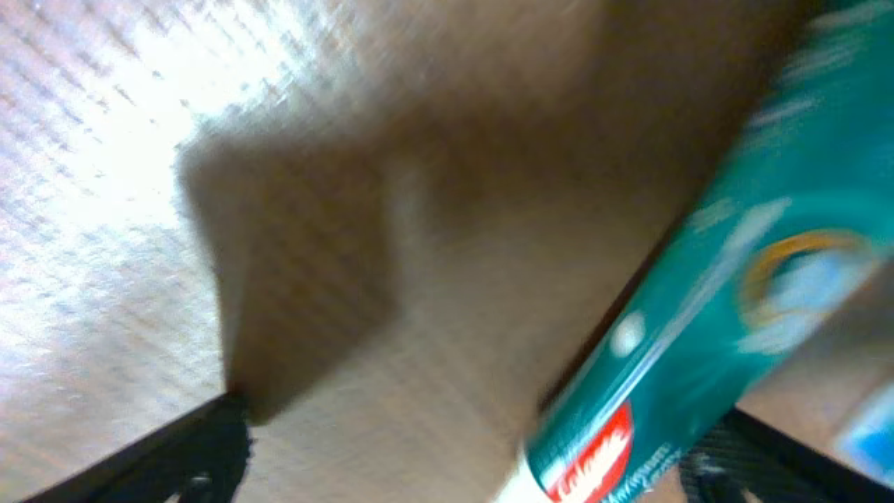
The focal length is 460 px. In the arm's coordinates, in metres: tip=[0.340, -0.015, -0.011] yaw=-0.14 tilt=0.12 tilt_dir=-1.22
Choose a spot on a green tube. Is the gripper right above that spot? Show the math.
Green tube: pixel (700, 308)
Spot straight below the gripper: (445, 401)
Gap right in the image ~ 0.041 m
Gap up in the image ~ 0.033 m
Image right, in the arm's axes = (cos(yaw), sin(yaw)) = (cos(-0.14), sin(-0.14)) = (0.990, -0.140)
Image up, in the arm's axes = (-sin(yaw), cos(yaw)) = (0.140, 0.990)
Move = gap right * image right + gap up * image up = 0.041 * (0.990, -0.140) + 0.033 * (0.140, 0.990) = (0.045, 0.027) m
Target = tip + move = (0.340, -0.015) + (0.045, 0.027) = (0.385, 0.012) m
Distance to move = sqrt(0.045**2 + 0.027**2) = 0.052 m
Lined up (within 0.02 m)? 0.052 >= 0.02, so no
